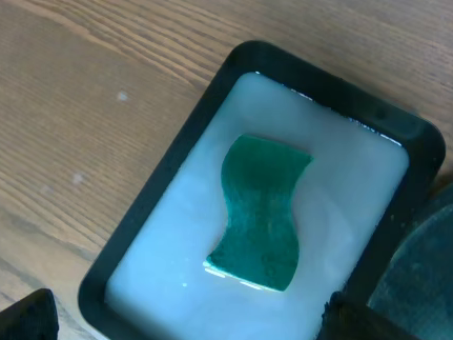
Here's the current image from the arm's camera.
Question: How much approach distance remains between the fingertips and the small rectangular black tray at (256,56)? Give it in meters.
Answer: 0.247 m

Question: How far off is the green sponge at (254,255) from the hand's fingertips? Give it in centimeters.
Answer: 17.5 cm

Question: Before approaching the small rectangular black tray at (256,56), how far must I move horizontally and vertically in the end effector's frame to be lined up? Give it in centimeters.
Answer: right: 5.7 cm and up: 4.4 cm

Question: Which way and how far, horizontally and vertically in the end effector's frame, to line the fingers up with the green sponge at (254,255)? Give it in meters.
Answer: right: 0.049 m and down: 0.090 m

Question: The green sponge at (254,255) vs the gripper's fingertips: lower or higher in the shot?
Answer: higher

